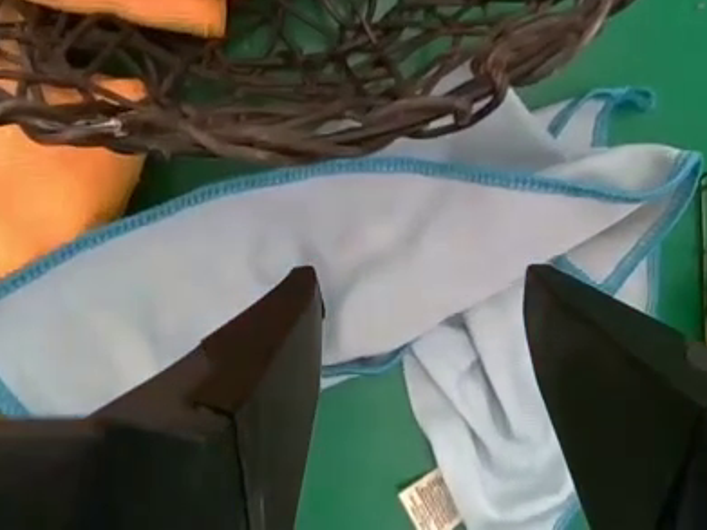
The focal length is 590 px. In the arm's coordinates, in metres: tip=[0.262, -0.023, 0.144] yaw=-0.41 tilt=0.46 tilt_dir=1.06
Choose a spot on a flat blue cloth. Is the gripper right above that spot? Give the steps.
Flat blue cloth: at (384, 248)
Where the gripper would land: (376, 280)
Offset right in the picture ≈ 0.002 m
Offset up in the picture ≈ 0.012 m
Picture right, in the arm's axes = (cos(yaw), sin(yaw)) = (cos(-0.41), sin(-0.41)) = (0.917, -0.399)
Picture up, in the arm's axes = (-sin(yaw), cos(yaw)) = (0.399, 0.917)
Move = offset right · picture right + offset up · picture up = 0.002 · (0.917, -0.399) + 0.012 · (0.399, 0.917) = (0.007, 0.010) m
Goal = tip + move = (0.262, -0.023) + (0.007, 0.010) = (0.269, -0.013) m
Distance to move = √(0.007² + 0.010²) = 0.012 m
Lined up (within 0.02 m)? 0.012 < 0.02, so yes
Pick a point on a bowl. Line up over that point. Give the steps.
Bowl: at (259, 51)
Where the gripper would land: (376, 280)
Offset right in the picture ≈ -0.049 m
Offset up in the picture ≈ 0.098 m
Picture right, in the arm's axes = (cos(yaw), sin(yaw)) = (cos(-0.41), sin(-0.41)) = (0.917, -0.399)
Picture up, in the arm's axes = (-sin(yaw), cos(yaw)) = (0.399, 0.917)
Move = offset right · picture right + offset up · picture up = -0.049 · (0.917, -0.399) + 0.098 · (0.399, 0.917) = (-0.006, 0.109) m
Goal = tip + move = (0.262, -0.023) + (-0.006, 0.109) = (0.256, 0.086) m
Distance to move = √((-0.006)² + 0.109²) = 0.109 m
Lined up to begin with (within 0.02 m)? 0.109 ≥ 0.02, so no
